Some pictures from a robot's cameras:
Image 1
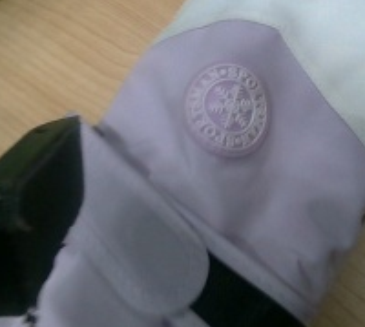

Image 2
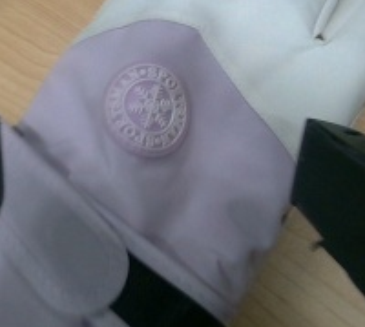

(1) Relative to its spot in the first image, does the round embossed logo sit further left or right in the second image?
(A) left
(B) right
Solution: (A)
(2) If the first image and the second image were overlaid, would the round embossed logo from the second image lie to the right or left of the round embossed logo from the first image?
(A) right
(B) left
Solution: (B)
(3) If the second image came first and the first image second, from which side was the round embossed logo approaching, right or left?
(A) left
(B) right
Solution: (A)
